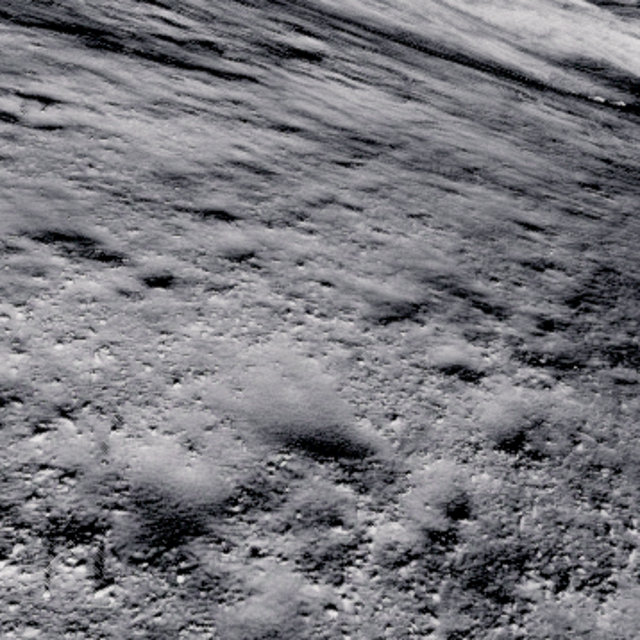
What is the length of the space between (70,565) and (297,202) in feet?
21.5

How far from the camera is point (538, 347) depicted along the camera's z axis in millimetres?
8423

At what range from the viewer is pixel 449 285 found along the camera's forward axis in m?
9.02

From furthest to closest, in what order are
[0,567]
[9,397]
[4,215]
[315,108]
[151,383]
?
[315,108] → [4,215] → [151,383] → [9,397] → [0,567]

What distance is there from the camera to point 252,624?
179 inches

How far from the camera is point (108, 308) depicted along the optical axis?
6308 millimetres

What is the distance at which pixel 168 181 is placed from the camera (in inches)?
345

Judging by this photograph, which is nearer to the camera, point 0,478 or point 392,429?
point 0,478

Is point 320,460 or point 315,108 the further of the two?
point 315,108

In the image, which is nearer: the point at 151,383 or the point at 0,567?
the point at 0,567

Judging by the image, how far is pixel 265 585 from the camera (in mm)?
4773

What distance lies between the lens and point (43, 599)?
4219 millimetres

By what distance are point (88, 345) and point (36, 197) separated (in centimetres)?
277

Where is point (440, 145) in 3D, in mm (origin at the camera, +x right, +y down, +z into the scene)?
(3215, -4694, 14805)

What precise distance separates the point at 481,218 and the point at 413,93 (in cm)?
893

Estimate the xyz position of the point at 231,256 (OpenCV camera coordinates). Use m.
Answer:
(-1.21, -0.90, 7.74)

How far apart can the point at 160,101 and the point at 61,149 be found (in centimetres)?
311

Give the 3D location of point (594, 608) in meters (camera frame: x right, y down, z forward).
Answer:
(2.42, 2.50, 5.49)

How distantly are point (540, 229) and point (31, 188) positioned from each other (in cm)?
981

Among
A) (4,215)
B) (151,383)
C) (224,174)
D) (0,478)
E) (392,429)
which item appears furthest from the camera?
(224,174)

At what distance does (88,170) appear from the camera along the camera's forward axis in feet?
27.1

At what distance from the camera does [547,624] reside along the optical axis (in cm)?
527

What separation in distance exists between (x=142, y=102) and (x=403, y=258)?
5.93m
